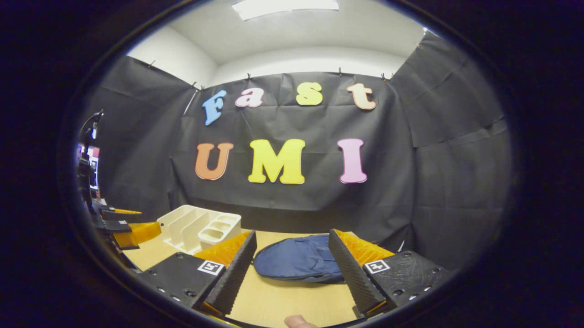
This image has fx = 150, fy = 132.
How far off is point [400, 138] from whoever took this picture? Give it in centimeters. around 79.1 centimetres
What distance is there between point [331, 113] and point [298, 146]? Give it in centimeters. around 35.9 centimetres
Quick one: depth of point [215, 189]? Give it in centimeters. around 86.0 centimetres
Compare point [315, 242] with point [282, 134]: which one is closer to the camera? point [315, 242]
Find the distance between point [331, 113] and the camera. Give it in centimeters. around 91.3 centimetres
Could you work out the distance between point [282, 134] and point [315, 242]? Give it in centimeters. around 73.1 centimetres
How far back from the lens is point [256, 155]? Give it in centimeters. around 90.0 centimetres
